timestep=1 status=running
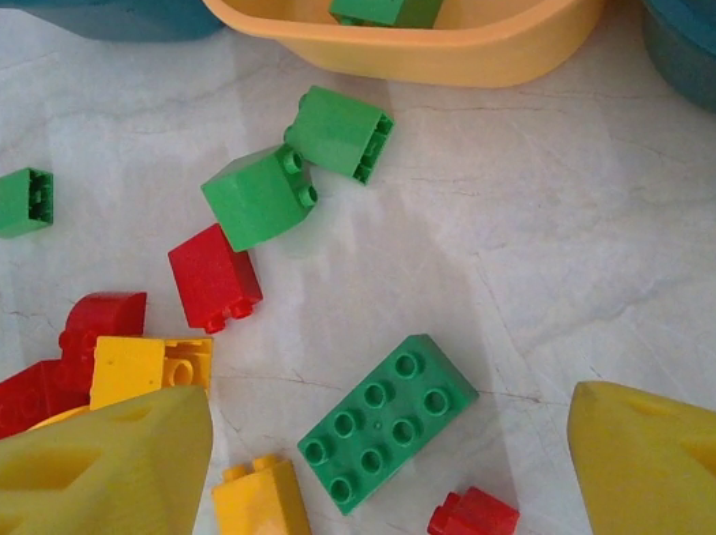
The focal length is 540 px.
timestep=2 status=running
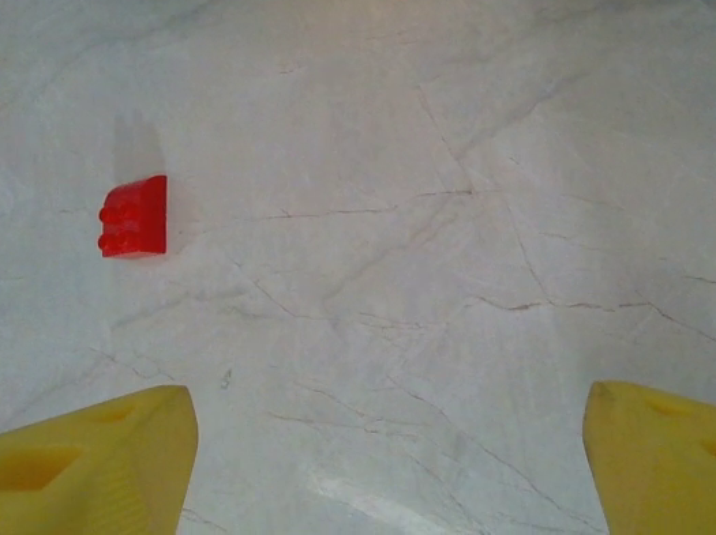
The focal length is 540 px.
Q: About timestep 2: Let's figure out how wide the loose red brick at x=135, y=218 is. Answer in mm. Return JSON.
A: {"value_mm": 37}
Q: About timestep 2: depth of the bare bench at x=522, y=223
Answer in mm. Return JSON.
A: {"value_mm": 222}
